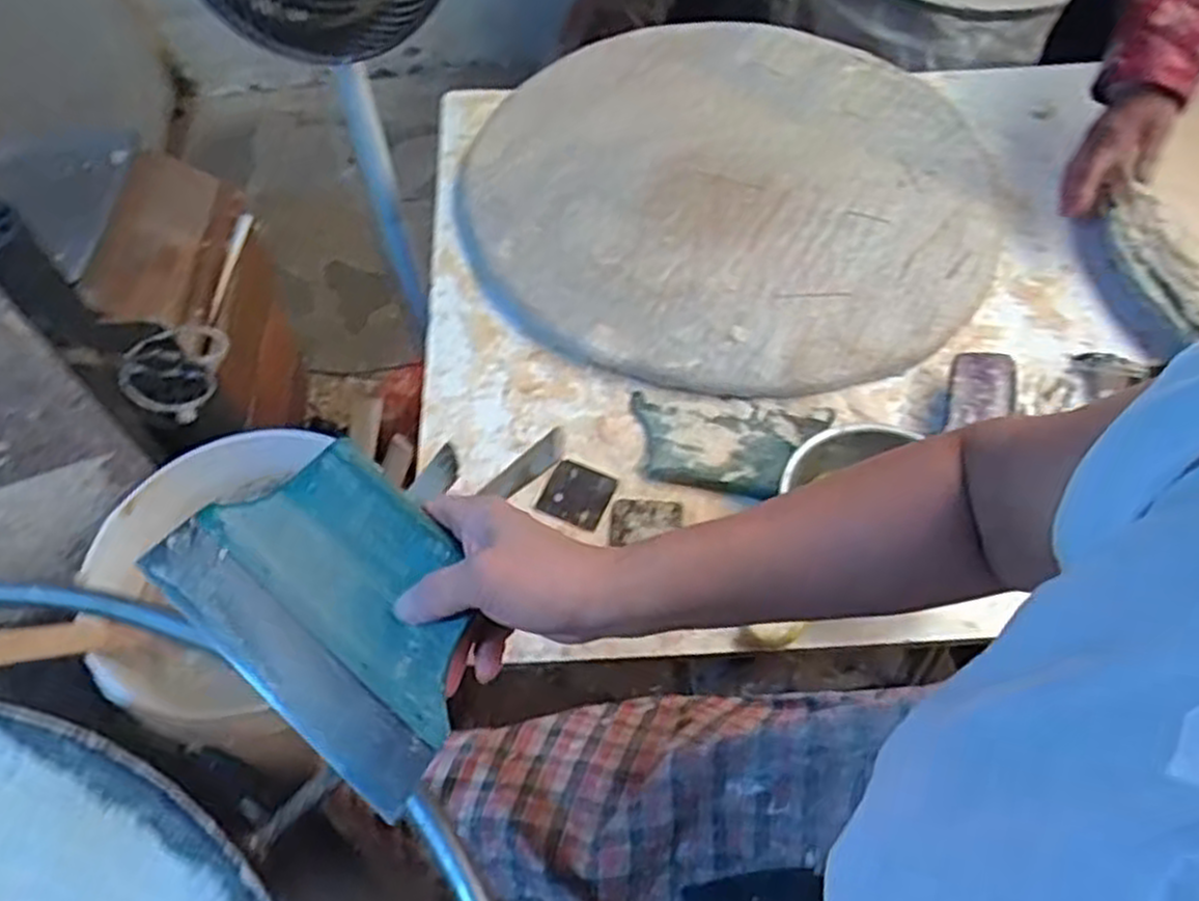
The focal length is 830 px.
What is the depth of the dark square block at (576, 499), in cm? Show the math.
Endpoints: (547, 479), (607, 507)
Real span ~ 6.2 cm
Apparent span = sqrt((607 - 547)**2 + (507 - 479)**2) = 66 px
Depth = focal length * real span / apparent span = 830 * 6.2 / 66 = 78.0 cm
